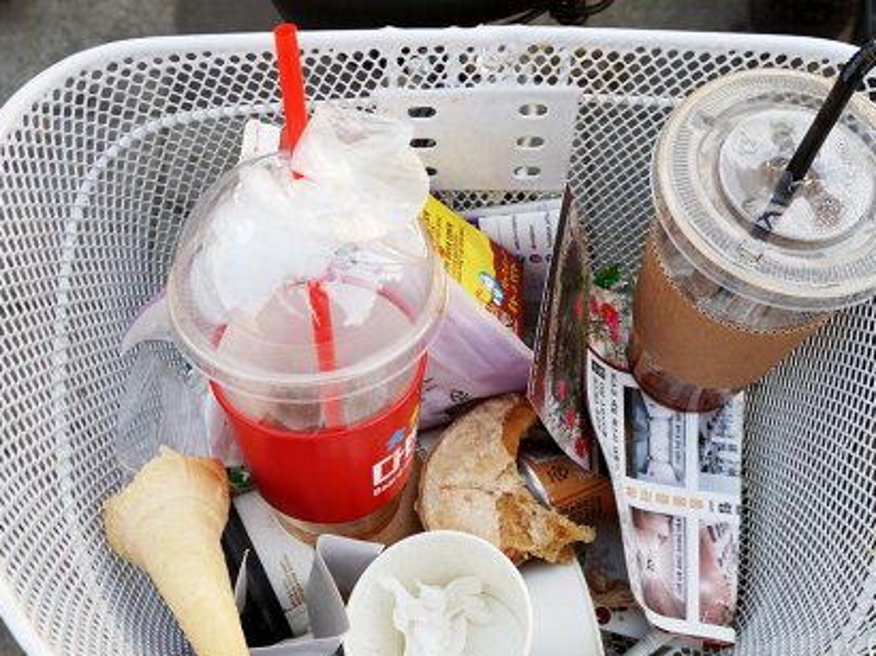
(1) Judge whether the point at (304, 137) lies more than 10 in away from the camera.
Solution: Yes.
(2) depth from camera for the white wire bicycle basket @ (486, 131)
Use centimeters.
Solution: 66
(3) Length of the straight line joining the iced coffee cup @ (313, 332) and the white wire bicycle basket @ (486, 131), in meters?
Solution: 0.11
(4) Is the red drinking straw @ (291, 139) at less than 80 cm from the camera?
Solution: Yes.
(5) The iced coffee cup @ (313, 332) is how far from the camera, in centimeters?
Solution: 60
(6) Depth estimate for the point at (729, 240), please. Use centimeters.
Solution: 60
